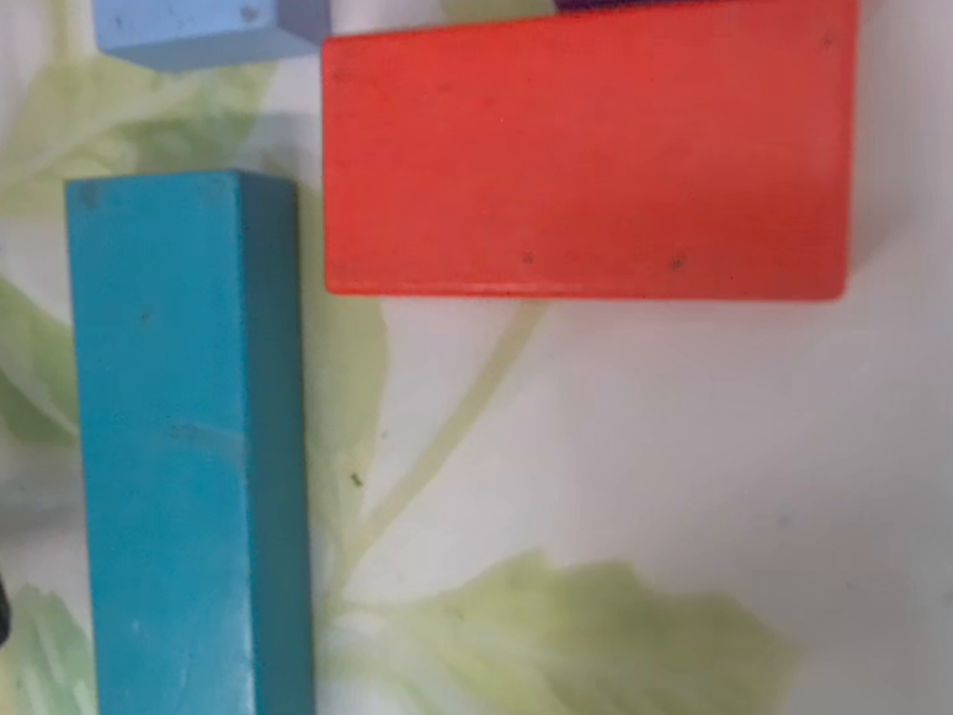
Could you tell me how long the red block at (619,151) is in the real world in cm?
about 5.9 cm

